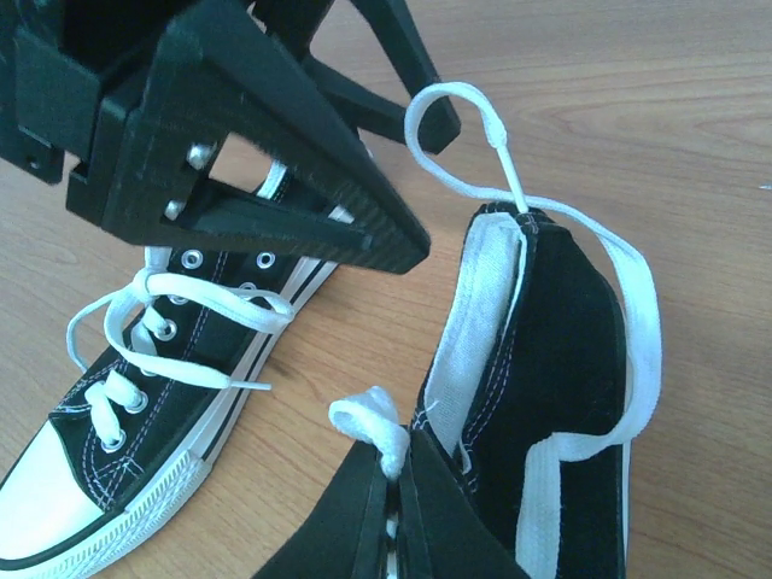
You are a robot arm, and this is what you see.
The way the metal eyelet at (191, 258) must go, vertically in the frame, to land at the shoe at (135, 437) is down.
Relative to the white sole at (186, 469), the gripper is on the right.
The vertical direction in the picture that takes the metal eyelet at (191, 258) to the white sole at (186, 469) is down.
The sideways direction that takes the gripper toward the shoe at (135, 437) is left.
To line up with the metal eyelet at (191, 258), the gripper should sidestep left.
